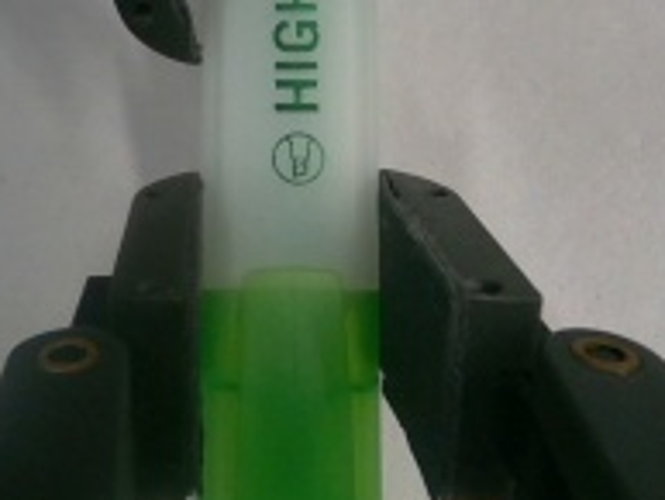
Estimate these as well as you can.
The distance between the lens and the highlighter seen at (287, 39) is 83 mm.
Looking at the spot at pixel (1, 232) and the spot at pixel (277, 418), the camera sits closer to the spot at pixel (277, 418).
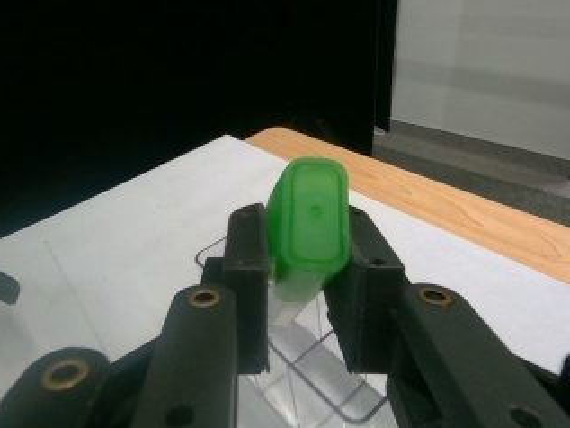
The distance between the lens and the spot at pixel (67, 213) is 476 mm.
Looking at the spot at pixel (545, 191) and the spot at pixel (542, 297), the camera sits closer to the spot at pixel (542, 297).
